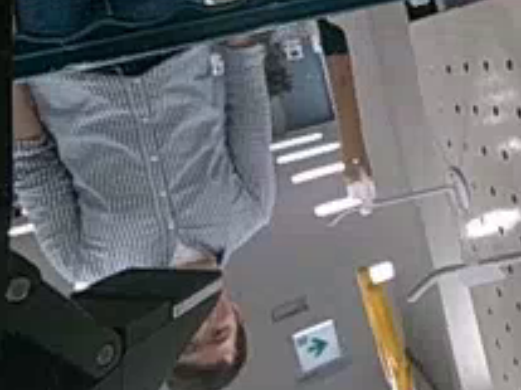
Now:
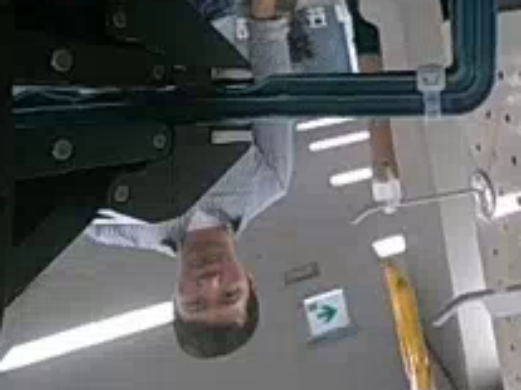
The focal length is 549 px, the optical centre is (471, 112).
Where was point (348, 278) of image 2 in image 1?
[336, 307]
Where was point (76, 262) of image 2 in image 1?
hidden
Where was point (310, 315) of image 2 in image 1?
[300, 350]
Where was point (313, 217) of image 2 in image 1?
[298, 249]
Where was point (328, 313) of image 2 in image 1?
[318, 346]
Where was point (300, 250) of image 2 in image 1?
[287, 283]
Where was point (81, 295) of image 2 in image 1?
hidden
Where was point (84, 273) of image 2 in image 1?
hidden
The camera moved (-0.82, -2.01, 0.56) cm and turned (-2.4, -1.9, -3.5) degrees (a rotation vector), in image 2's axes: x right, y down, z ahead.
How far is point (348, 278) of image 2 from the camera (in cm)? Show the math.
Match in image 1: (336, 307)
Lens distortion: small
With the camera's turn undone = (336, 307) rotated by (2.4, 1.9, 3.5) degrees = (346, 272)
Disparity in y = 272 − 278 = -6 px, too small to triangulate
Depth by eye ≈ 330.2 cm
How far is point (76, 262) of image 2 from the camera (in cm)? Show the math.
Match in image 1: hidden, so can't triangulate
Depth by eye ≈ 325.0 cm
